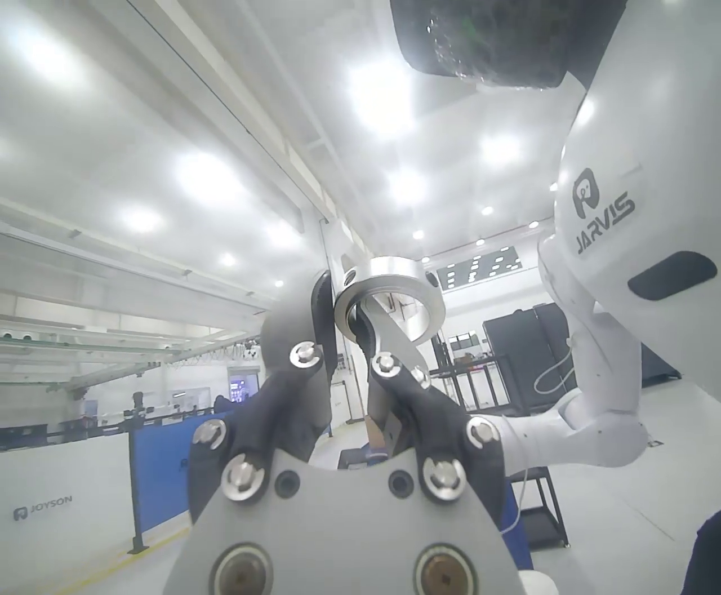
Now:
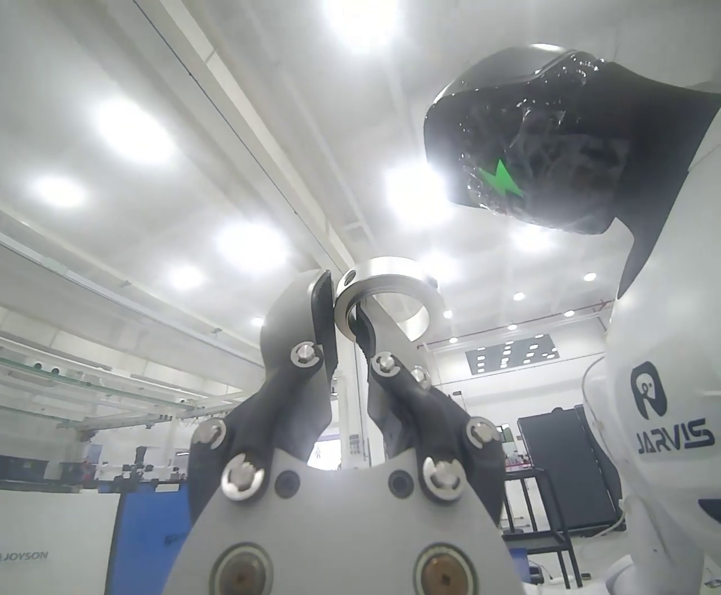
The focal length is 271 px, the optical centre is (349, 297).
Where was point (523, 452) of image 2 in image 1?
[487, 350]
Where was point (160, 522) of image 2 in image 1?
[173, 451]
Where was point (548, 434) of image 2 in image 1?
[509, 332]
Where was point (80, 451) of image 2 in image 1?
[76, 409]
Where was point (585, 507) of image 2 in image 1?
[540, 391]
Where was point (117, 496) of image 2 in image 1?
[126, 435]
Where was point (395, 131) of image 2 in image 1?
[353, 23]
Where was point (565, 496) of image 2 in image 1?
[523, 383]
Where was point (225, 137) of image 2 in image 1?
[153, 45]
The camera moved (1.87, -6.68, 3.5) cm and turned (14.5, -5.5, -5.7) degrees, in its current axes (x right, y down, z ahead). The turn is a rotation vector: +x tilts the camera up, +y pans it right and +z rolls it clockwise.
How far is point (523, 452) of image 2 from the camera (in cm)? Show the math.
In image 1: (487, 350)
Lens distortion: small
Corrected for the turn = (487, 350) rotated by (-14.5, 5.5, 5.7) degrees = (527, 450)
Disparity in x = 527 - 523 = 4 px, too small to triangulate
Estimated depth ≈ 446.2 cm
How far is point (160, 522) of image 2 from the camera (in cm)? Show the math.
In image 1: (173, 451)
Lens distortion: too large to triangulate
Estimated depth ≈ 250.0 cm
